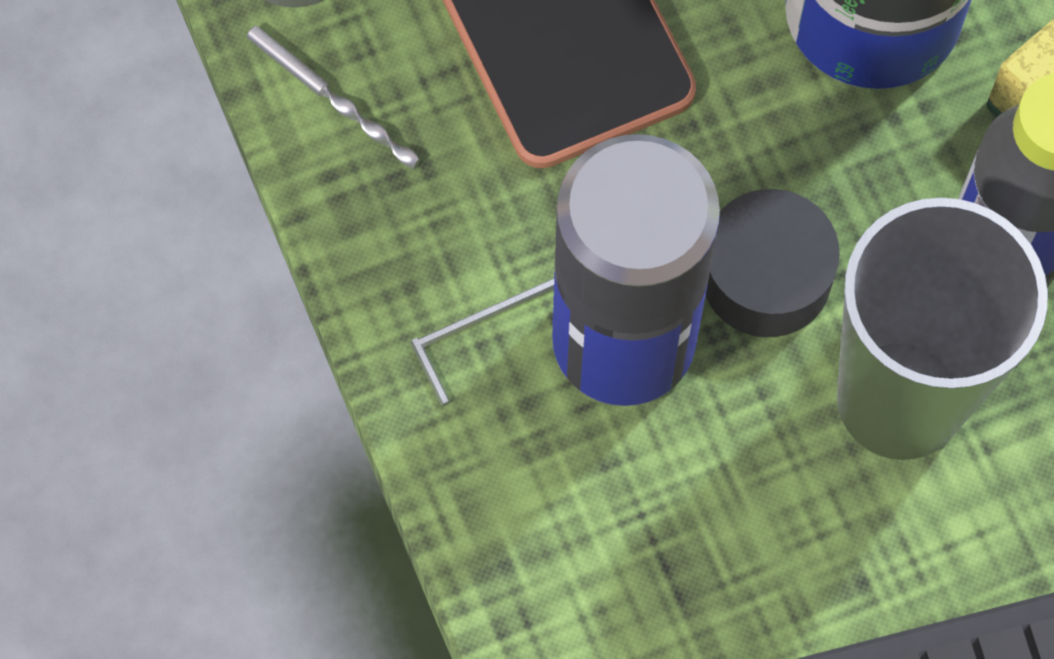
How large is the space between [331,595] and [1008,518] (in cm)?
72.9

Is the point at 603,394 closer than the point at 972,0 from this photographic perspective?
Yes

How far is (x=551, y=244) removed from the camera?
101.4 cm

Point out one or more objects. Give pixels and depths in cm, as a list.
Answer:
- cap (771, 263): 98.4 cm

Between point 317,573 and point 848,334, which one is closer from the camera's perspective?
point 848,334

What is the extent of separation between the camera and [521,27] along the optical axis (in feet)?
3.40

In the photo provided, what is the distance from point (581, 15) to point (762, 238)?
0.394ft

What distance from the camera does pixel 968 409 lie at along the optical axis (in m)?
0.92

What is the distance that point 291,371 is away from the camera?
1.69 meters

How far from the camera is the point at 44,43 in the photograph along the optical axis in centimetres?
176.3

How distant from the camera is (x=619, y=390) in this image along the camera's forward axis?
97.2 centimetres

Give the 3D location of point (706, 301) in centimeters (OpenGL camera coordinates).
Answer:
(6.7, 1.1, -100.6)

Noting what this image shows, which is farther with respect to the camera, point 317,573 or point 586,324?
point 317,573

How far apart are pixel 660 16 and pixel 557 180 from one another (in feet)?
0.25

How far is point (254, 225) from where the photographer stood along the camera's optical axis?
172.0cm

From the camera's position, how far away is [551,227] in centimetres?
101.6

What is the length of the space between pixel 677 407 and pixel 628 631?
8.6cm

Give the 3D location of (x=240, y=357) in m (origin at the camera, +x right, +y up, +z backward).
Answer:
(-0.180, -0.017, -1.690)
